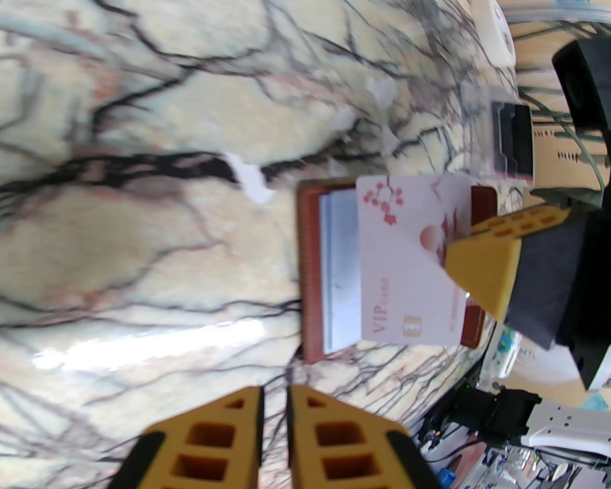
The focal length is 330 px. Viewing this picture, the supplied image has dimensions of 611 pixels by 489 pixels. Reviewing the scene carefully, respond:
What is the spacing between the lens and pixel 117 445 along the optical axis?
12.0 centimetres

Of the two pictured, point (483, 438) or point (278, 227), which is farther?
point (483, 438)

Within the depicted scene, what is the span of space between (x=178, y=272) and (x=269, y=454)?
5.73 inches

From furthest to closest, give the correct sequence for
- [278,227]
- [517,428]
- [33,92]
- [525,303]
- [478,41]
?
[478,41] > [517,428] > [278,227] > [525,303] > [33,92]

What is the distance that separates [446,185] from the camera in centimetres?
13.5

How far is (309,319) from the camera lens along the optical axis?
0.592 ft

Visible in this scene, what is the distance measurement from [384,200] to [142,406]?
0.150 m

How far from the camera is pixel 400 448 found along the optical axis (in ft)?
0.184

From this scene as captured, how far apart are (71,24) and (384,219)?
0.163 m

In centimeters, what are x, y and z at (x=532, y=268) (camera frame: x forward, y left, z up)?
(10.5, -9.0, -1.0)

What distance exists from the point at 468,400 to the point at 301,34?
1.600 ft

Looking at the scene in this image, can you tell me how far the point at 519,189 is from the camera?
0.515 m

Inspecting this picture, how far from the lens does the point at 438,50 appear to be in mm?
257

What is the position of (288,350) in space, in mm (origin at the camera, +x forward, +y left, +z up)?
(183, 9, -61)

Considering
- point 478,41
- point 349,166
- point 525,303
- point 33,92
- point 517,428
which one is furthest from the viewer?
point 478,41

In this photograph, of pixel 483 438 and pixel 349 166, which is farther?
pixel 483 438

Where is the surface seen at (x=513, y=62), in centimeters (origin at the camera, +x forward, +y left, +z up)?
(36.6, -33.3, 27.3)

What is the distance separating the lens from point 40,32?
2.85 inches

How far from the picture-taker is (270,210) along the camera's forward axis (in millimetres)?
160

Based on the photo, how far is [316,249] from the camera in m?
0.174

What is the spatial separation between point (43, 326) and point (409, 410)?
353mm

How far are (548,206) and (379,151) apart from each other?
0.384ft

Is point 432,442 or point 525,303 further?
point 432,442
